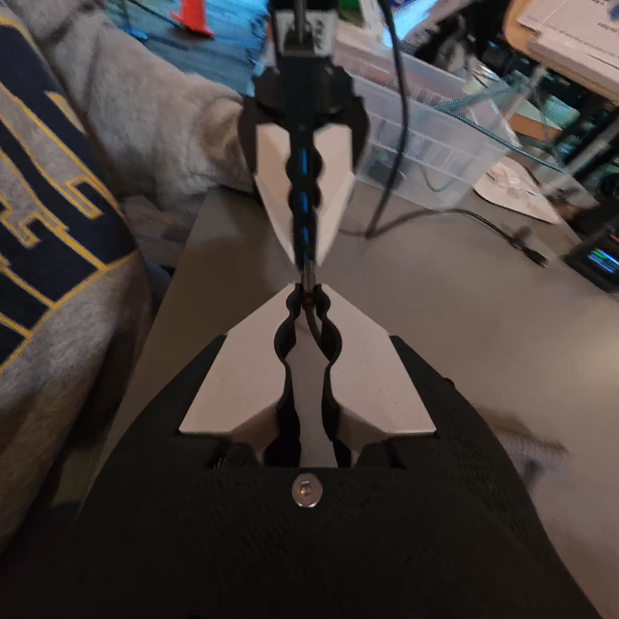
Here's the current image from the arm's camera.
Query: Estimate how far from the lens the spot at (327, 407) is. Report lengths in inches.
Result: 2.9 inches.
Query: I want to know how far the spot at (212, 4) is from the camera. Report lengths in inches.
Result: 125.1 inches.
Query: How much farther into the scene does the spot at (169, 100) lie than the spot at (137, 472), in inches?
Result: 7.3 inches.
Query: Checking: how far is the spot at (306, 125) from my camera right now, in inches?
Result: 4.7 inches.
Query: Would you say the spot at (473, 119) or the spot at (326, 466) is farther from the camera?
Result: The spot at (473, 119).
